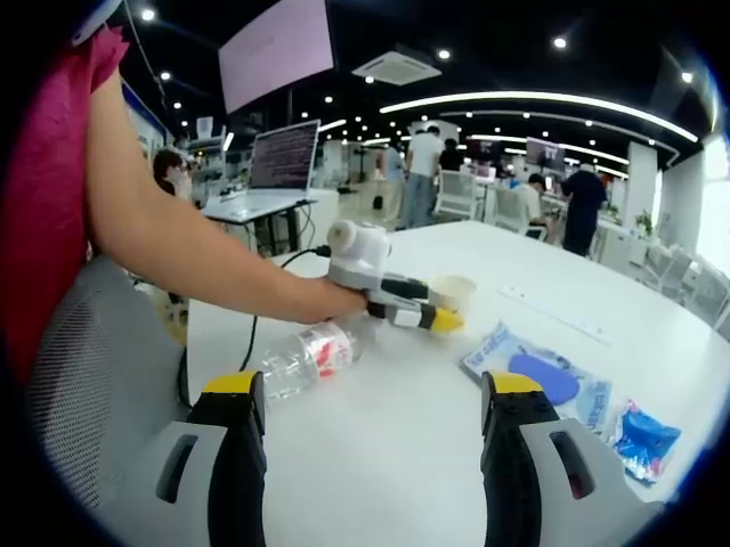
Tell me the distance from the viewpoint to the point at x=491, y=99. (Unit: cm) 356.5 cm
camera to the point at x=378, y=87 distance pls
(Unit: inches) 143.9 in
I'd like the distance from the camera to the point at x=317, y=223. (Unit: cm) 210.2 cm
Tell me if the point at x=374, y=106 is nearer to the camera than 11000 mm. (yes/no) yes
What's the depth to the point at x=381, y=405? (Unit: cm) 23.1 cm
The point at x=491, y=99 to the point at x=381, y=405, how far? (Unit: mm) 5463 mm
